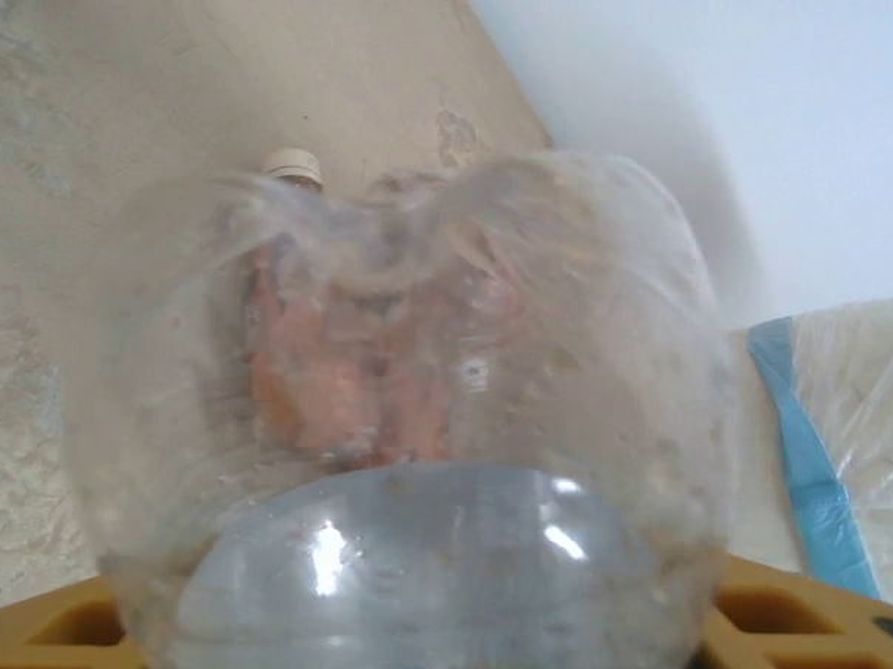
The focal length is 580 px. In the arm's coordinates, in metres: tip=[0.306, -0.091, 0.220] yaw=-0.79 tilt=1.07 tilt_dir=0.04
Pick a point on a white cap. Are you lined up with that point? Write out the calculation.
White cap: at (290, 163)
Going straight down, the gripper lands at: (9, 518)
Offset right in the image ≈ 0.091 m
Offset up in the image ≈ 0.183 m
Image right, in the arm's axes = (cos(yaw), sin(yaw)) = (cos(-0.79), sin(-0.79)) = (0.704, -0.710)
Image up, in the arm's axes = (-sin(yaw), cos(yaw)) = (0.710, 0.704)
Move = offset right × image right + offset up × image up = 0.091 × (0.704, -0.710) + 0.183 × (0.710, 0.704) = (0.194, 0.064) m
Target = tip + move = (0.306, -0.091) + (0.194, 0.064) = (0.500, -0.027) m
Length of the move = √(0.194² + 0.064²) = 0.204 m
Lined up (within 0.02 m)? 0.204 ≥ 0.02, so no
